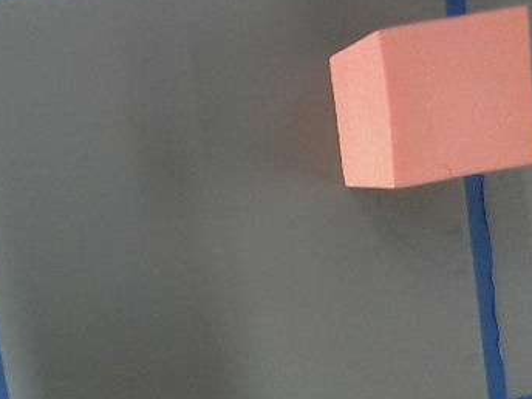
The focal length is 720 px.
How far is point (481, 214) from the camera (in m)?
0.35
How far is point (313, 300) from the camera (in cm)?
34.6
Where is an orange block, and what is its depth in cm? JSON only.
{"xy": [436, 93], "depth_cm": 28.0}
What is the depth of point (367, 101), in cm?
29.8
